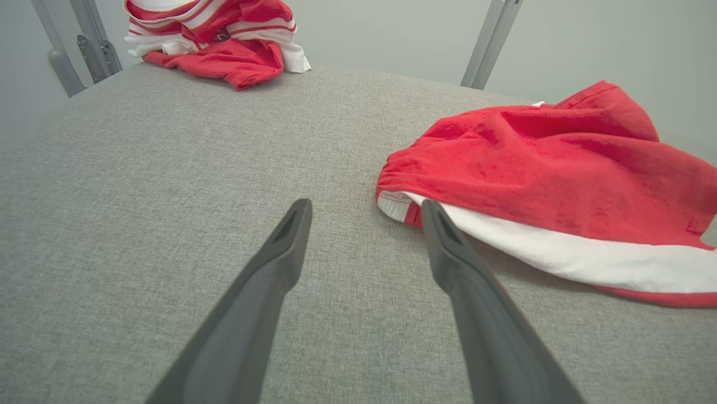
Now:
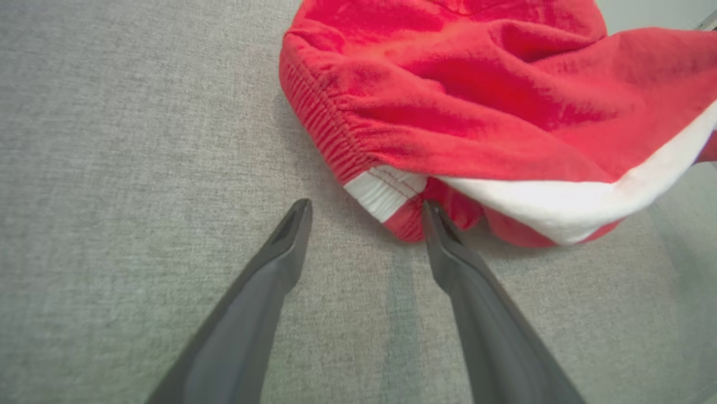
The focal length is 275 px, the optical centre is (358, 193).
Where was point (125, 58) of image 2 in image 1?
[355, 172]
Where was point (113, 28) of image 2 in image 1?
[347, 156]
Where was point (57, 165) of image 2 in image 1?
[337, 227]
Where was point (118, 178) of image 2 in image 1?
[363, 236]
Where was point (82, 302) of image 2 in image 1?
[356, 296]
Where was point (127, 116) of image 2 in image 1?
[362, 203]
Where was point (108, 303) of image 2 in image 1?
[367, 299]
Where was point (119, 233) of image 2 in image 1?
[367, 264]
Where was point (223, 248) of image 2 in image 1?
[416, 279]
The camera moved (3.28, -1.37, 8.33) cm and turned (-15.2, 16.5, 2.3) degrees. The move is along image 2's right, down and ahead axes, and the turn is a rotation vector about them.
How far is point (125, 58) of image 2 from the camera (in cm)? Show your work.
Match in image 1: (355, 172)
Lens distortion: too large to triangulate
Depth ≈ 10.8 cm
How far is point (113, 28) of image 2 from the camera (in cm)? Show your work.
Match in image 1: (347, 156)
Lens distortion: too large to triangulate
Depth ≈ 11.1 cm
